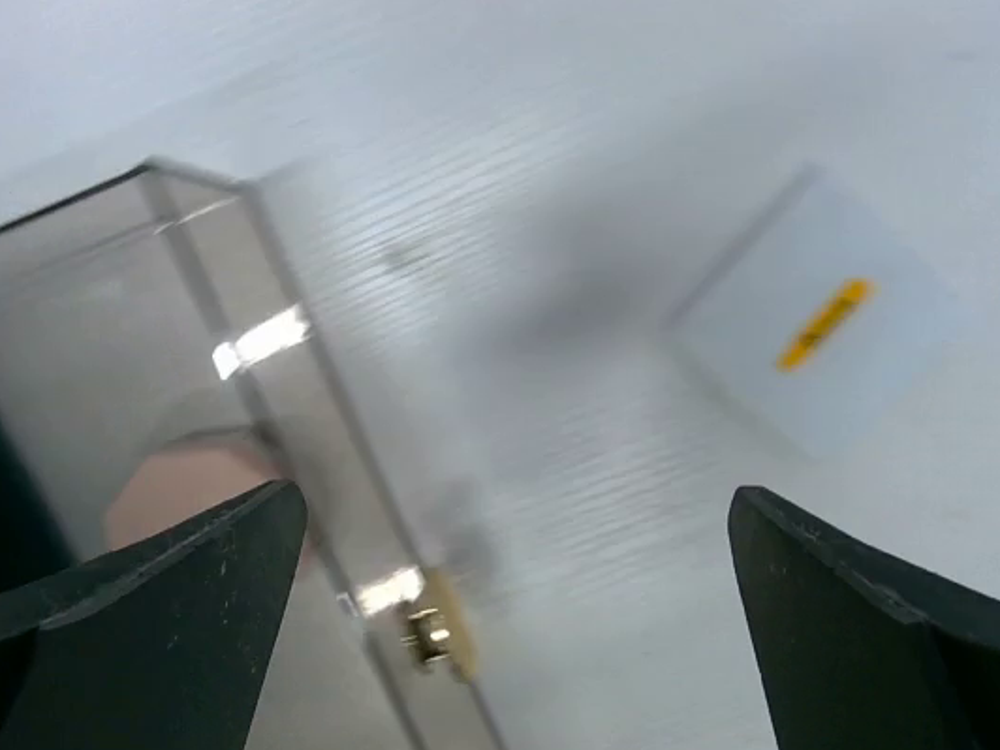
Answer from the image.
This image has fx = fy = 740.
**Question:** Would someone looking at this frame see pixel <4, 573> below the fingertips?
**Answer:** yes

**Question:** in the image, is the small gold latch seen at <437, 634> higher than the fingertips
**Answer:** no

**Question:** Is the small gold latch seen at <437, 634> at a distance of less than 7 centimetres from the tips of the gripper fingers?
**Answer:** no

